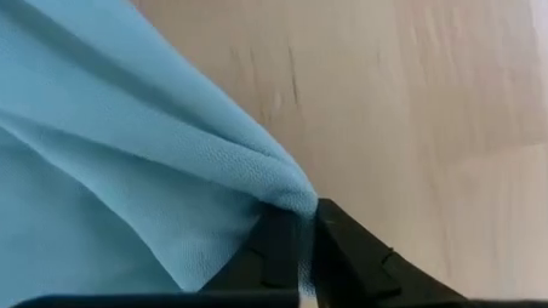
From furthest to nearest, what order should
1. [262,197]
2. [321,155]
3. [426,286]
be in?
[321,155] → [262,197] → [426,286]

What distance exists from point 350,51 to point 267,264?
7.8cm

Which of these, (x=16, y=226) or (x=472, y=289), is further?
(x=472, y=289)

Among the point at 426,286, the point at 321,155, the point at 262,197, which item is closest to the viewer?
the point at 426,286

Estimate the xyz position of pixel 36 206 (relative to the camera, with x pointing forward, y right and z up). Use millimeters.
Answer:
(108, -66, -15)

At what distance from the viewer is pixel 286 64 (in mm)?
119

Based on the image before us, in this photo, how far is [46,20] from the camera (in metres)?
0.102

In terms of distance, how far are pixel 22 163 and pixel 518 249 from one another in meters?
0.160

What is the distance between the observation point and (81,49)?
103 millimetres

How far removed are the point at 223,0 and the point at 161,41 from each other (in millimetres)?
23

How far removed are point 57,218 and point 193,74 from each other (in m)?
0.056

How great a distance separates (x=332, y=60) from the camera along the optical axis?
0.396 feet

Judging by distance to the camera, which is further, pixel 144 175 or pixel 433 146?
pixel 433 146

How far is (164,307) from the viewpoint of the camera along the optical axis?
0.035 metres

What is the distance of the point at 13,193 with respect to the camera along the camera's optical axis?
107 millimetres

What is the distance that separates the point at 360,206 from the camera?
0.126 meters

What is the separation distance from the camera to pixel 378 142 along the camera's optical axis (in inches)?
4.92

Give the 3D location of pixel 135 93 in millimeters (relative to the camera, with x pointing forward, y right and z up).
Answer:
(105, -37, 16)

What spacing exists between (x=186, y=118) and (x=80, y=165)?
31 mm

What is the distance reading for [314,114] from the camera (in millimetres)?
121

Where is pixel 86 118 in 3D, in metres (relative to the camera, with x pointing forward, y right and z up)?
(0.103, -0.049, 0.009)

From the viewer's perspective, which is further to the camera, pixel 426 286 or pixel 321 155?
pixel 321 155
